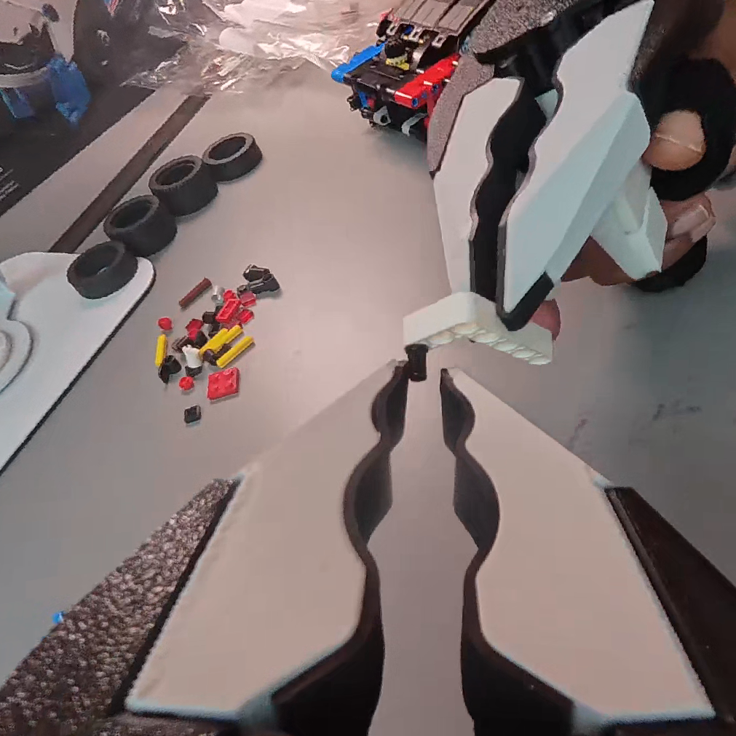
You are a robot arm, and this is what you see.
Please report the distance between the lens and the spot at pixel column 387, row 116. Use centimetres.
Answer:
42.6
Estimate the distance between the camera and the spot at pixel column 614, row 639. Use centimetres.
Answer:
6.5
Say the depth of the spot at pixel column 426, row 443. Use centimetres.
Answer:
25.3
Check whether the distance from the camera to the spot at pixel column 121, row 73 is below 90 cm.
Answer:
Yes
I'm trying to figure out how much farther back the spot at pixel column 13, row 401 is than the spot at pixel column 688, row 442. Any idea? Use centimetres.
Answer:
15.7
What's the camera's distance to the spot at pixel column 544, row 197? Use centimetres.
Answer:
14.6
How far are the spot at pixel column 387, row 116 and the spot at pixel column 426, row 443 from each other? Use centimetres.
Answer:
26.7
